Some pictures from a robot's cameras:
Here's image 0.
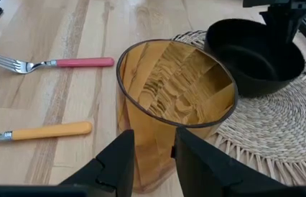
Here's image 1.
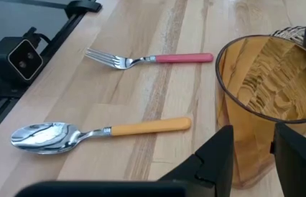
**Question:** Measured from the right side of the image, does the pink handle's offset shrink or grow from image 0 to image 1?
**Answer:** shrink

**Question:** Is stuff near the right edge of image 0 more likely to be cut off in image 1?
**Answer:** yes

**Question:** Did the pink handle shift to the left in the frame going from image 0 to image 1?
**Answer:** no

